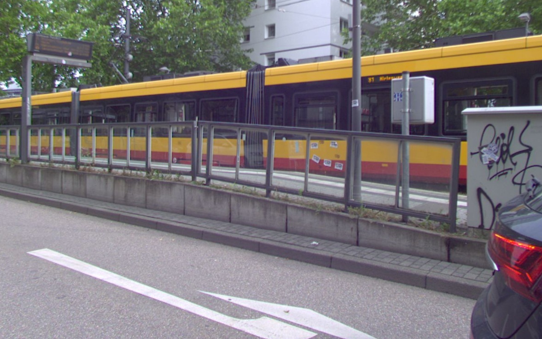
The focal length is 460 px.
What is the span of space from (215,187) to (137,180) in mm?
1784

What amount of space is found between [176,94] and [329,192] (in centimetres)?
1096

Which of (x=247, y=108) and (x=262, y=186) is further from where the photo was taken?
(x=247, y=108)

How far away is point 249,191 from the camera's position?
21.0 ft

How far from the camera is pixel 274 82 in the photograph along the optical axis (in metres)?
13.4

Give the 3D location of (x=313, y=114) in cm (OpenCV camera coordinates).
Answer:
(142, -179, 1531)

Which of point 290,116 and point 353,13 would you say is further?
point 290,116

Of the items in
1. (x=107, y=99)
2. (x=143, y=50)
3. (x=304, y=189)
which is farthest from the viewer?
(x=143, y=50)

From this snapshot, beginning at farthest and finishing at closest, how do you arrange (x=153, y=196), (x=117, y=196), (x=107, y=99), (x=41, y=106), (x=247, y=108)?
(x=41, y=106)
(x=107, y=99)
(x=247, y=108)
(x=117, y=196)
(x=153, y=196)

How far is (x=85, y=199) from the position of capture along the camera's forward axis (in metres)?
8.88

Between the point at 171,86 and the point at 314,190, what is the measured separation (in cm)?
1156

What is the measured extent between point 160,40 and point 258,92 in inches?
881

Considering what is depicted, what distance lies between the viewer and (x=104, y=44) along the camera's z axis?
3359 centimetres

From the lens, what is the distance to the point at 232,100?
47.5ft

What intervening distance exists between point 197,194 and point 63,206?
10.9 ft

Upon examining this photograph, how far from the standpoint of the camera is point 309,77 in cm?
1260

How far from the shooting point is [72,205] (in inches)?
335

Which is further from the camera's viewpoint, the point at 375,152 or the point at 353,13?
the point at 375,152

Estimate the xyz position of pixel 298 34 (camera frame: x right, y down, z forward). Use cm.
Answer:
(250, -1186, 4055)

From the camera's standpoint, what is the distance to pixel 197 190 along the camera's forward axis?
22.4 feet

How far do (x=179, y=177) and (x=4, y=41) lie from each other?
41.0 metres

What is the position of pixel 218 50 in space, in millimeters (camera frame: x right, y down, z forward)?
(-4745, -10418, 40396)

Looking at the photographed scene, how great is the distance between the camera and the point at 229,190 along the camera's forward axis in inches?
261
